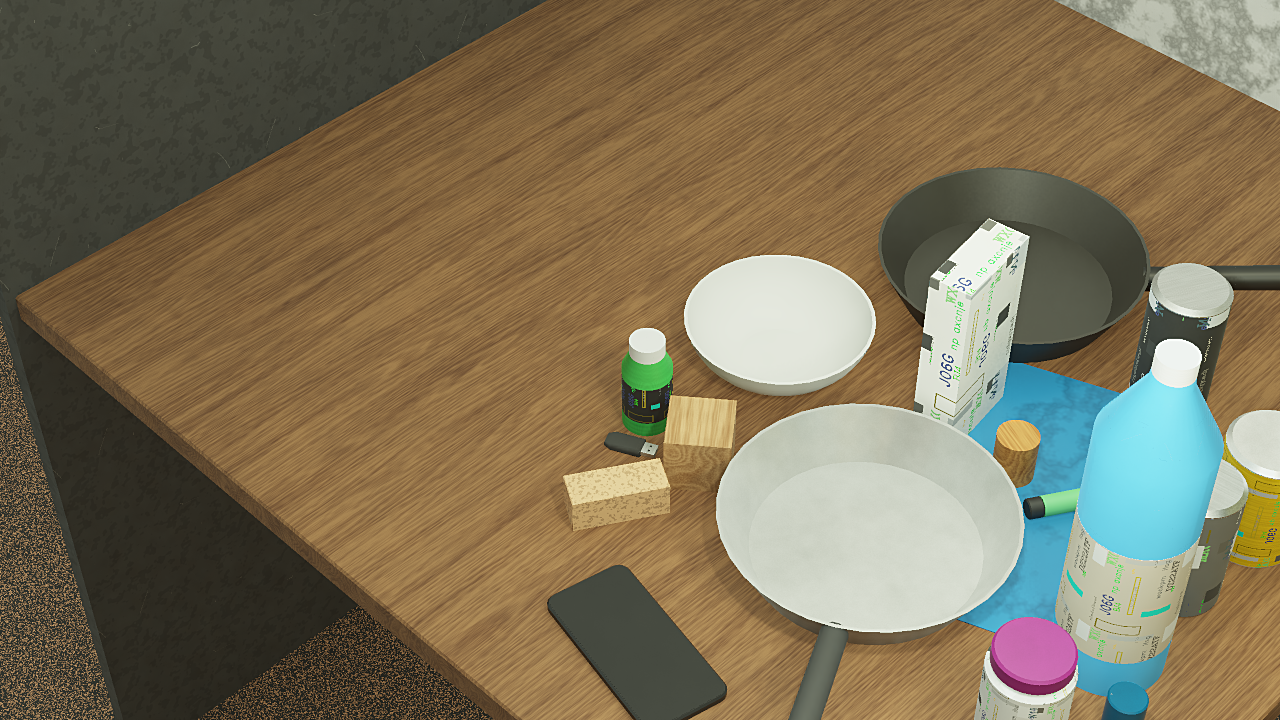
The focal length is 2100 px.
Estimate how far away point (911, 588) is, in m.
1.639
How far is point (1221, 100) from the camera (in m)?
2.103
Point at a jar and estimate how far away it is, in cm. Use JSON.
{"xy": [1028, 672], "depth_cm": 141.4}
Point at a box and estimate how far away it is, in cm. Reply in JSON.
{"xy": [616, 494], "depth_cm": 167.4}
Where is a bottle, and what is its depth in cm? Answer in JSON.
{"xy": [646, 383], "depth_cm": 172.3}
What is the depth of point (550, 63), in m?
2.149
